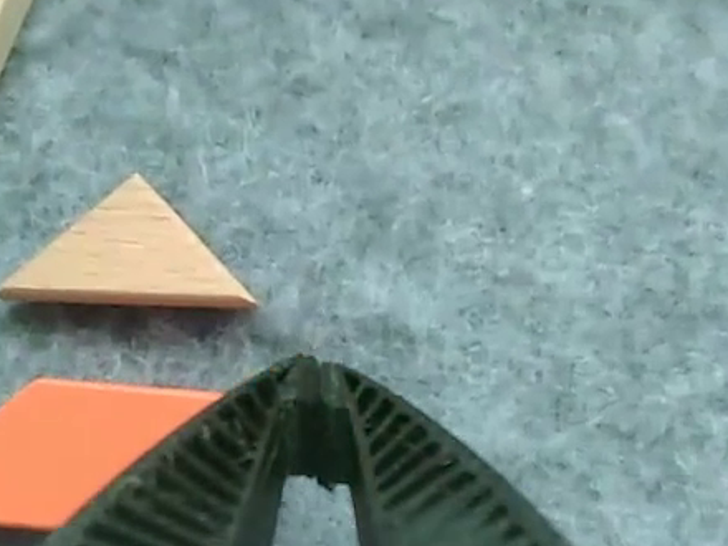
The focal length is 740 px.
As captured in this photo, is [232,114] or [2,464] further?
[232,114]

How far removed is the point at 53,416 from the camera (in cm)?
12.9

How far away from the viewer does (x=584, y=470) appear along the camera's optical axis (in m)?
0.141

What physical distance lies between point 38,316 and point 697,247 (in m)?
0.129

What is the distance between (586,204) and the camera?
0.150m

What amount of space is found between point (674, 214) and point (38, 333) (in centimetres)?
12.6

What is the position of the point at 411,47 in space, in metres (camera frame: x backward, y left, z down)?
(-0.155, -0.010, -0.048)

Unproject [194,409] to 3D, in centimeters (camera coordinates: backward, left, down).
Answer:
(-13.0, 2.9, 2.4)

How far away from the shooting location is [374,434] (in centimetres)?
10.5

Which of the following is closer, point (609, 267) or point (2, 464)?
point (2, 464)

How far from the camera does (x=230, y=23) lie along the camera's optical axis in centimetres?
15.5

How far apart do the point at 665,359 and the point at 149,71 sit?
0.118 meters

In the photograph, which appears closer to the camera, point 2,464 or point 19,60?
point 2,464

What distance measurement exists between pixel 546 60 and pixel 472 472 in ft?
0.312

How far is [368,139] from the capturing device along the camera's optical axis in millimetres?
151

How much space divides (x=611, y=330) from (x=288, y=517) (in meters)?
0.070

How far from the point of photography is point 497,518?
0.090m

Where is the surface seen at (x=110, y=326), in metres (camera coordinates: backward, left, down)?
(-0.142, 0.048, 0.010)

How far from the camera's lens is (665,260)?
0.486ft

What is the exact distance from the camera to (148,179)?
0.148 meters

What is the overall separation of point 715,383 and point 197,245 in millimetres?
102
